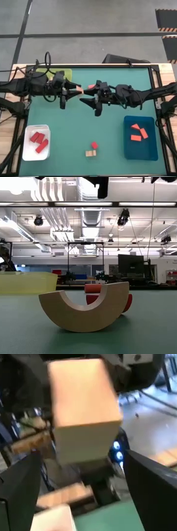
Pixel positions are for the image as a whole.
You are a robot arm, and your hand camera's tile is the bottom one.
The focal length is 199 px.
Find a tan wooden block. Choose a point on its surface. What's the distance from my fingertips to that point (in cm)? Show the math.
Where the fingertips would meet: at (87, 460), depth: about 10.9 cm
Tan wooden block: at (82, 404), depth: about 9.5 cm
Forward = object depth - fingertip depth = 9.5 - 10.9 = -1.4 cm
Right of the fingertips: about -0.4 cm
Down from the fingertips: about -2.9 cm
Distance = sqrt(forward^2 + right^2 + down^2) = sqrt((-1.4)^2 + (-0.4)^2 + (-2.9)^2) = 3.2 cm
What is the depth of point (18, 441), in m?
1.696
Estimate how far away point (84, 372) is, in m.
0.106
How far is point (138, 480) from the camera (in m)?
0.089
